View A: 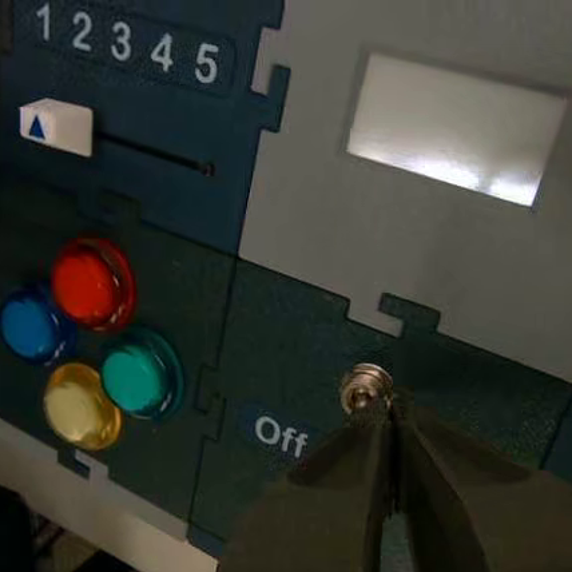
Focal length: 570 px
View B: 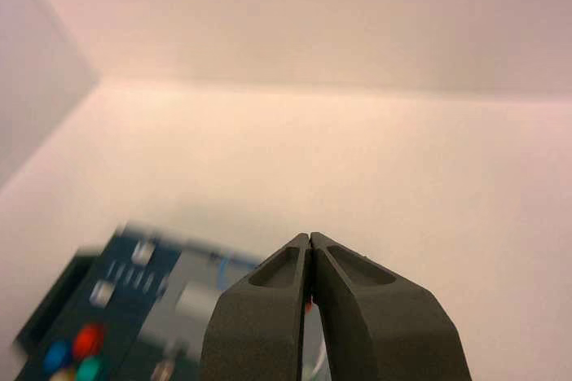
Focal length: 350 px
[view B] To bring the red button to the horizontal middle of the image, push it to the right.
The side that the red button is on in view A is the left.
